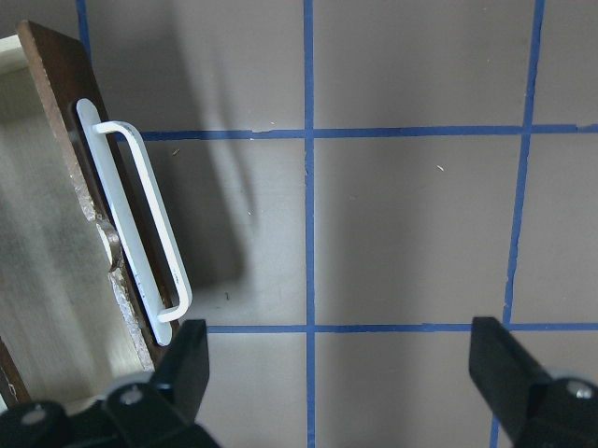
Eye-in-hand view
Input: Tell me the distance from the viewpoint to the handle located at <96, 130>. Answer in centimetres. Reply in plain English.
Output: The handle located at <96, 130> is at a depth of 32.9 cm.
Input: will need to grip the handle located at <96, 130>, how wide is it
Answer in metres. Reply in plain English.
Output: A gripper closing on the handle located at <96, 130> needs an opening of about 0.038 m.
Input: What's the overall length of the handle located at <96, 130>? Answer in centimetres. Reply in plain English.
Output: Tip to tip, the handle located at <96, 130> measures about 16.4 cm.
